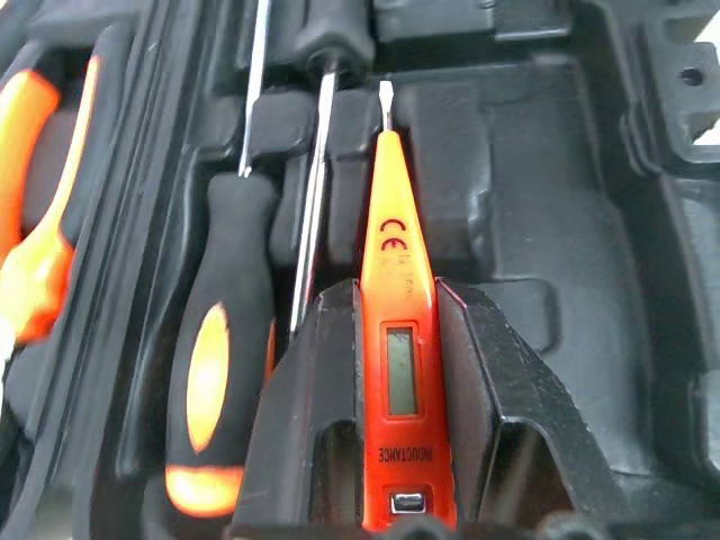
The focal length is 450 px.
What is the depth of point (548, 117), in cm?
12.4
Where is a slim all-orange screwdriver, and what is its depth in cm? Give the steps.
Pixel: (396, 338)
Edge pixels: (363, 306), (436, 305)
Size in pixels = sqrt((436 - 363)^2 + (306 - 305)^2) = 73 px
True size ≈ 1.5 cm
Depth = focal length * true size / size in pixels = 450 * 1.5 / 73 = 9.2 cm
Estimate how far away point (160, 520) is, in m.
0.10
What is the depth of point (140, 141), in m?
0.12
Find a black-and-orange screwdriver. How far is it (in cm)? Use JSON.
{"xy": [221, 361], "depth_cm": 9.8}
